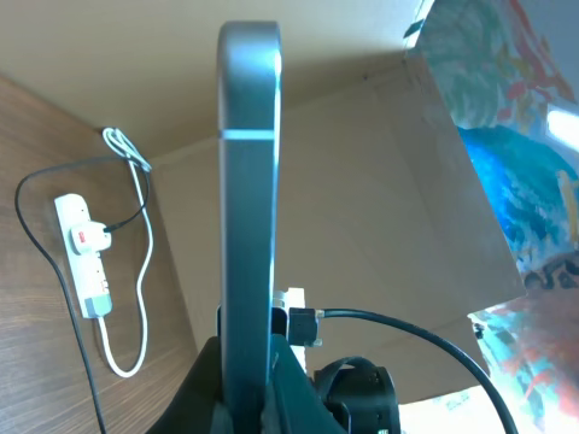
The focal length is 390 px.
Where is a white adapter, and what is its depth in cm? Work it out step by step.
Position in the image: (86, 239)
Edges: (76, 194), (105, 314)
Apparent size = √((105 − 76)² + (314 − 194)²) = 123 px
True size ≈ 20.2 cm
Depth = focal length × true size / apparent size = 390 × 20.2 / 123 = 64.0 cm
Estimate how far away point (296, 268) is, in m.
0.957
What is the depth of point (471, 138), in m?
2.256
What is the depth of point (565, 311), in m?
2.054
